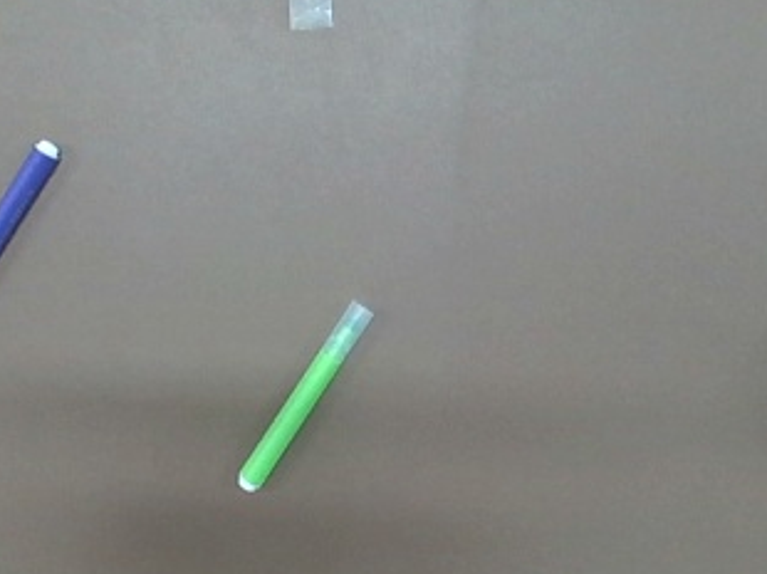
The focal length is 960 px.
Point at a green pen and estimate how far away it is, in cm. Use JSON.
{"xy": [357, 317], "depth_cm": 56.3}
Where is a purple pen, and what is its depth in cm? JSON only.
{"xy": [43, 157], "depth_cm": 55.3}
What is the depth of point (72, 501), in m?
0.592
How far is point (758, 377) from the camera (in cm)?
56.3
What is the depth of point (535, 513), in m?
0.581
